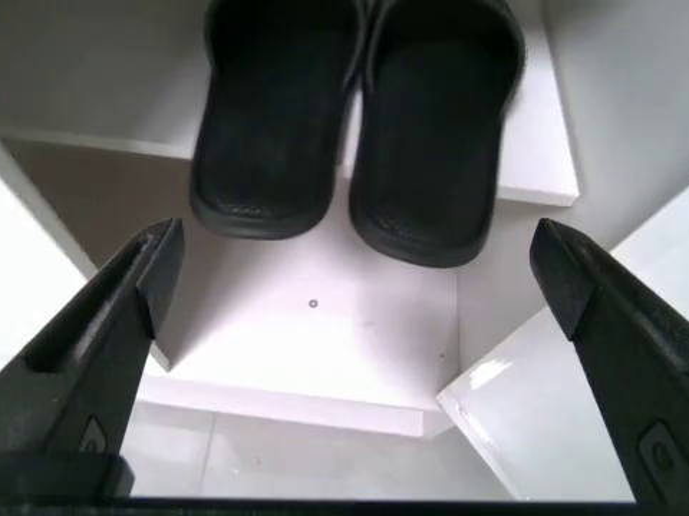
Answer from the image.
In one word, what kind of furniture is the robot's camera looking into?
Cabinet
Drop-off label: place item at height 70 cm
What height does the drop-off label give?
70 cm
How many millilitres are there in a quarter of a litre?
250 millilitres
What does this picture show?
A pair of black slippers in a white open cabinet, with black gripper fingers at either side.
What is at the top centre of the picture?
It is a pair of black slippers.
From the slippers at <425, 129>, how far is the point at <570, 263>?
13.4 cm
